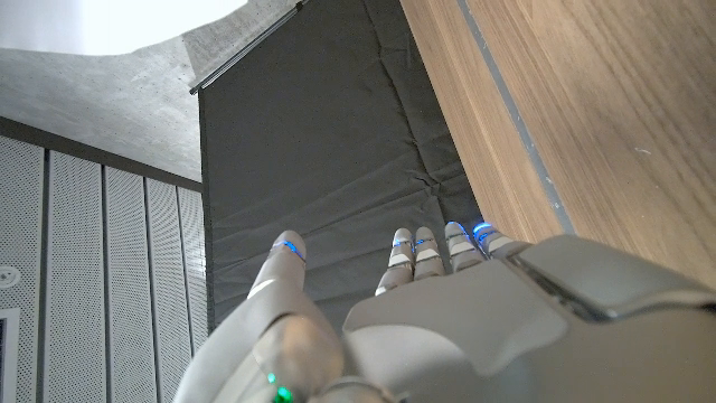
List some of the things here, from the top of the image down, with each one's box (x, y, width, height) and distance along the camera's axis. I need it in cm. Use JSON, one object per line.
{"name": "wooden panel", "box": [402, 0, 158, 242], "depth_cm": 32.9}
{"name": "black fabric screen", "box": [199, 0, 281, 329], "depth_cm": 76.7}
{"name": "white framed panel", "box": [44, 152, 62, 251], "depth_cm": 97.3}
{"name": "white framed panel", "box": [105, 167, 52, 236], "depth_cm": 113.5}
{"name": "white framed panel", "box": [147, 179, 44, 224], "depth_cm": 133.6}
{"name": "white framed panel", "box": [178, 188, 30, 164], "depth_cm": 167.6}

